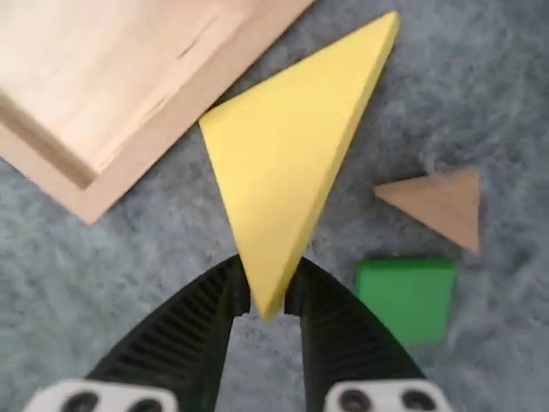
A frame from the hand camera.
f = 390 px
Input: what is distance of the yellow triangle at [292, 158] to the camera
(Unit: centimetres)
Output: 11.1cm
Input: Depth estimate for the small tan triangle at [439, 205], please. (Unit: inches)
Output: 5.4in
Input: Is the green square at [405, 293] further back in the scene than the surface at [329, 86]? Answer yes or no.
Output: Yes
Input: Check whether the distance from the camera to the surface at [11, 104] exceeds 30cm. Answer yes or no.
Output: No
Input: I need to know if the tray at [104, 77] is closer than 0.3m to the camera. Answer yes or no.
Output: Yes
